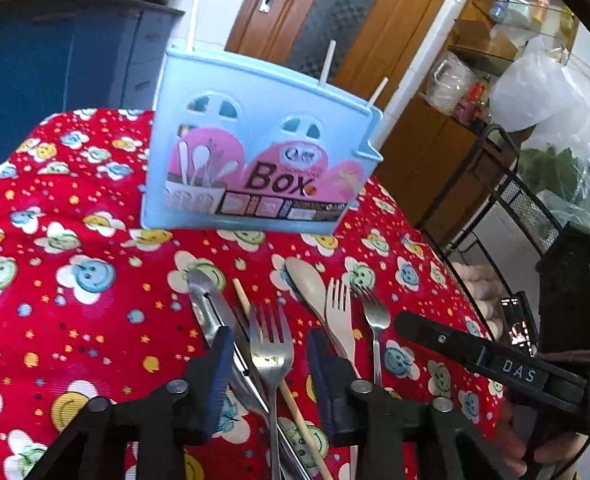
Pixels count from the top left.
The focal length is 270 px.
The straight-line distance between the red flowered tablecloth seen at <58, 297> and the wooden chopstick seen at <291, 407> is 0.151 meters.
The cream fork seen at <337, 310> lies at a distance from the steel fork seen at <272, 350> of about 0.077 meters.
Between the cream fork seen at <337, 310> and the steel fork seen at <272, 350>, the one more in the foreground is the steel fork.
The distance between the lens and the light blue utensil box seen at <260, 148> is 0.173 meters.
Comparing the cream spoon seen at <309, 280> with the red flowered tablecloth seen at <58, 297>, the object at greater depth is the cream spoon.
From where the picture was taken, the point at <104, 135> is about 0.265 meters away.
